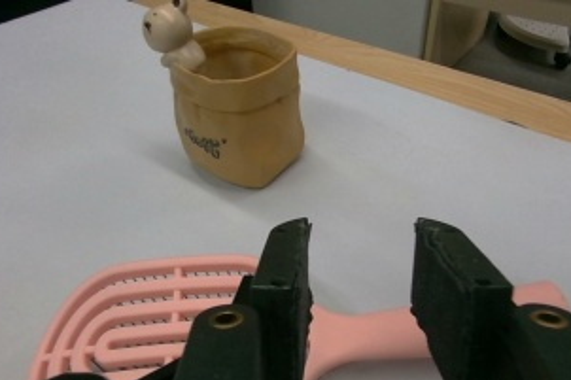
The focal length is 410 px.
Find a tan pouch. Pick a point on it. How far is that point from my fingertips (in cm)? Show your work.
Where the fingertips would meet: pixel (358, 250), depth ≈ 11.2 cm
Tan pouch: pixel (237, 99), depth ≈ 22.0 cm
Ahead = object depth - fingertip depth = 22.0 - 11.2 = 10.8 cm
Right of the fingertips ≈ -5.7 cm
Down from the fingertips ≈ -7.5 cm
Total distance = √(ahead² + right² + down²) = √(10.8² + (-5.7)² + (-7.5)²) = 14.3 cm
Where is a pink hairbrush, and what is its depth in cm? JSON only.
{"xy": [116, 335], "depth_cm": 16.3}
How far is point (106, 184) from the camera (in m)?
0.28
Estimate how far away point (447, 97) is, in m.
0.37
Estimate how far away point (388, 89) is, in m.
0.35
